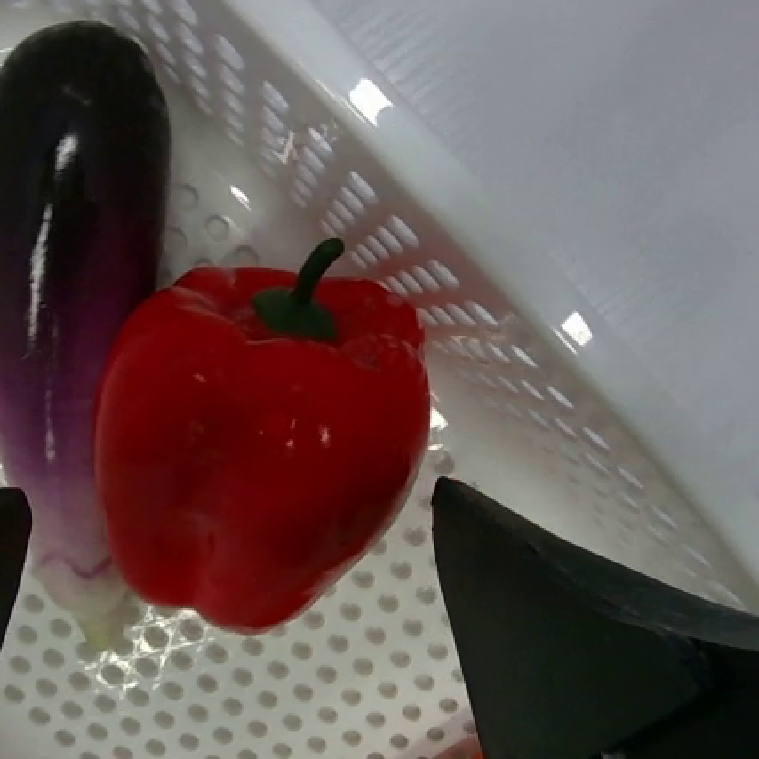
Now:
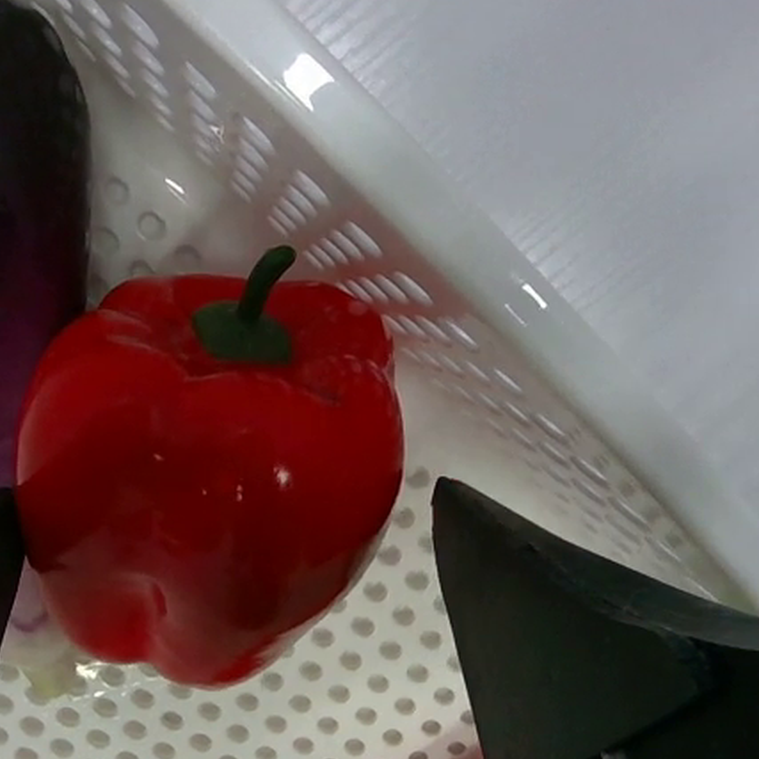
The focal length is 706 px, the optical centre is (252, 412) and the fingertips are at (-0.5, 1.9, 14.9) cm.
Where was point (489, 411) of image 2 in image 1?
[509, 395]
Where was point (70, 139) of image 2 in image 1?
[154, 148]
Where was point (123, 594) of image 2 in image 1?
[179, 536]
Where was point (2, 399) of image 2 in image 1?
[84, 362]
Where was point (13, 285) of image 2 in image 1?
[101, 264]
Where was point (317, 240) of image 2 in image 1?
[363, 239]
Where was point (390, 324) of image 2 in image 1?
[423, 316]
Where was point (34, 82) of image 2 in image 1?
[130, 99]
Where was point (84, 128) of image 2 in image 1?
[166, 141]
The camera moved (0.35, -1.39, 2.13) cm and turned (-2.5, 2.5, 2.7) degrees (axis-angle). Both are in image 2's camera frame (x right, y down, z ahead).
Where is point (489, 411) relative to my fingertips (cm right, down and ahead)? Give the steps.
In image 1: (509, 395)
Lens distortion: small
Corrected for the turn = (509, 395) rotated by (2.5, -2.5, -2.7) degrees = (473, 353)
Disparity in y = 353 - 411 = -58 px
Pixels from centre = 353 - 412 = -59 px
Depth = (focal length * move down - pixels from centre * move ahead) / disparity = (706 * (-1.39) - (-59) * 2.13) / (-58) = (-981.34 - (-125.67)) / (-58) = -855.67 / (-58) = 14.8 cm
Right of the camera = (x - centre x) * depth / focal length = (489 - 252) * 14.8 / 706 = 5.0 cm
Down from the camera = (y - centre y) * depth / focal length = (411 - 412) * 14.8 / 706 = 0.0 cm
From the fingertips = (right, down, depth) - fingertips = (5.0, 0.0, 14.8) - (-0.5, 1.9, 14.9) = (5.5, -1.9, -0.1) cm
Between the fingers? no
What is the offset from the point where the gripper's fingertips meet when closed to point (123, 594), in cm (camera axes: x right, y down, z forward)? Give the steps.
In image 1: (179, 536)
Lens distortion: small
Corrected for the turn = (179, 536) rotated by (2.5, -2.5, -2.7) degrees = (154, 509)
Disparity in y = 509 - 594 = -85 px
Pixels from centre = 509 - 412 = 97 px
Depth = (focal length * move down - pixels from centre * move ahead) / disparity = (706 * (-1.39) - 97 * 2.13) / (-85) = (-981.34 - 206.61) / (-85) = -1187.95 / (-85) = 14.0 cm
Right of the camera = (x - centre x) * depth / focal length = (123 - 252) * 14.0 / 706 = -2.6 cm
Down from the camera = (y - centre y) * depth / focal length = (594 - 412) * 14.0 / 706 = 3.6 cm
From the fingertips = (right, down, depth) - fingertips = (-2.6, 3.6, 14.0) - (-0.5, 1.9, 14.9) = (-2.1, 1.7, -0.9) cm
Between the fingers? maybe
